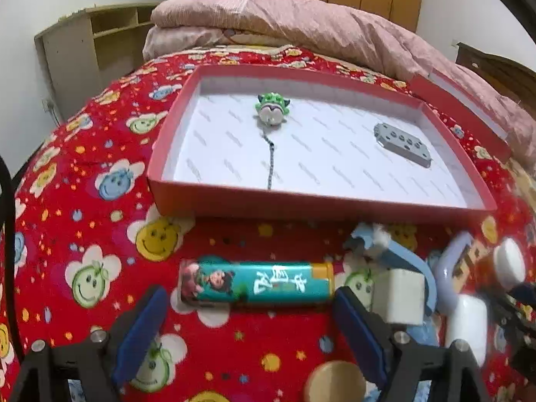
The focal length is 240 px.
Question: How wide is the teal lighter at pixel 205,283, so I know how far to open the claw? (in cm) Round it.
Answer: 2

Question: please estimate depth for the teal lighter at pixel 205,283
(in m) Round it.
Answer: 0.11

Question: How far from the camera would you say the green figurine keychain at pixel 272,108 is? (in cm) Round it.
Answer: 18

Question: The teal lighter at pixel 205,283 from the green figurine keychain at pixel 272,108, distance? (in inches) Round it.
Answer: 6

